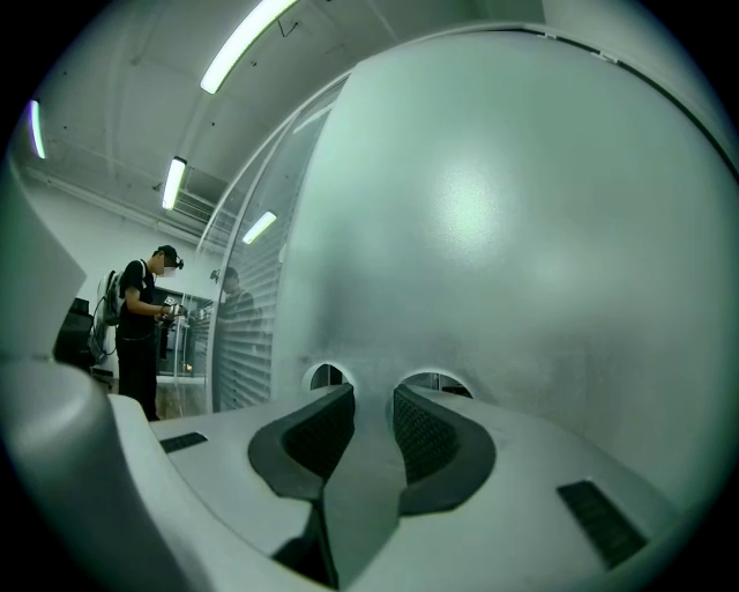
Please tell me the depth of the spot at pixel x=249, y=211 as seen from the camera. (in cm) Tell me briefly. The range from the camera to the spot at pixel x=249, y=211 is 47.5 centimeters.
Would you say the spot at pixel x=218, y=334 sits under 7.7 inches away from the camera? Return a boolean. False
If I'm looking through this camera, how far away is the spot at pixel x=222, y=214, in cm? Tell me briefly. Relative to the camera, the spot at pixel x=222, y=214 sits at a depth of 117.6 centimeters.
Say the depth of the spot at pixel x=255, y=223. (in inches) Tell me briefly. Measured from the camera, the spot at pixel x=255, y=223 is 16.0 inches away.
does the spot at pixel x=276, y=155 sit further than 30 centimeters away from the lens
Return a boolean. True
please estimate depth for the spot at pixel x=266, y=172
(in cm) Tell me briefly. The distance from the camera to the spot at pixel x=266, y=172 is 52.9 centimeters.
